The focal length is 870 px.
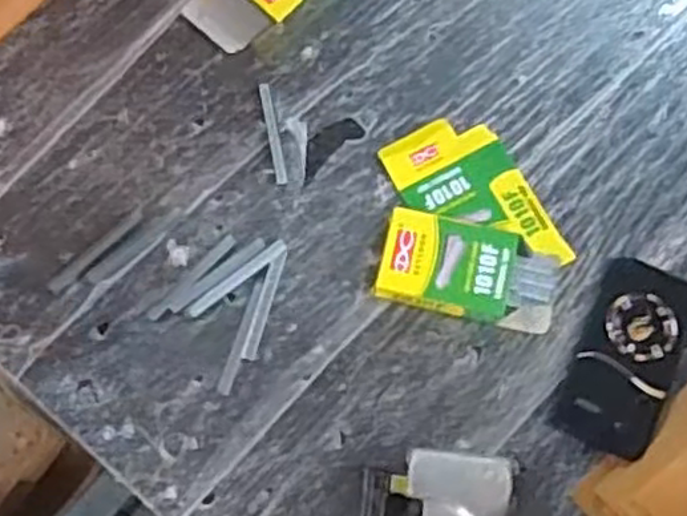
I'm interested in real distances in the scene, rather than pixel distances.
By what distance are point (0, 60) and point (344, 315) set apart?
0.405m

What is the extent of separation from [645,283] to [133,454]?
0.461 meters

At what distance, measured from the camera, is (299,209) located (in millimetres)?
779

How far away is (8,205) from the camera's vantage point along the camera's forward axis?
2.516ft

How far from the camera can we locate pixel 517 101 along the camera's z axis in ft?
2.714

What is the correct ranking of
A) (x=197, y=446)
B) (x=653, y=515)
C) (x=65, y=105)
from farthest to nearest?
1. (x=65, y=105)
2. (x=197, y=446)
3. (x=653, y=515)

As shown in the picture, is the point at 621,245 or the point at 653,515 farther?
the point at 621,245

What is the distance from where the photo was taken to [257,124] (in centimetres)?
80.1

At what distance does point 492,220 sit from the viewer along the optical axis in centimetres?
78.4

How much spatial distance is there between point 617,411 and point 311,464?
0.849ft

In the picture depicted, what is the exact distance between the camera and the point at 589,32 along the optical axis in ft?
2.772

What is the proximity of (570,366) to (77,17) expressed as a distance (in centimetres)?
55.8

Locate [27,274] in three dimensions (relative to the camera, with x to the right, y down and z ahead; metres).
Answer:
(-0.278, 0.015, 0.751)

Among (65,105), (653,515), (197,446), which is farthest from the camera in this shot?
(65,105)

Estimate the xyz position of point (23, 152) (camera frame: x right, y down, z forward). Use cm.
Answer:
(-29.3, -9.7, 78.1)

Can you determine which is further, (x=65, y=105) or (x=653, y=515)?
(x=65, y=105)

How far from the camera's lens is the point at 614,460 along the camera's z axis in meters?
0.734

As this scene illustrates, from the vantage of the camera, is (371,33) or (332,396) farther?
(371,33)

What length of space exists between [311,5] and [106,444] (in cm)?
45.0

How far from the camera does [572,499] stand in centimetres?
72.8

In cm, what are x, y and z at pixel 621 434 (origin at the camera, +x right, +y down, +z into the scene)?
(23.0, 14.6, 73.4)

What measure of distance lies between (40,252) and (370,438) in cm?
33.2

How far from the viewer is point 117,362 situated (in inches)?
29.10
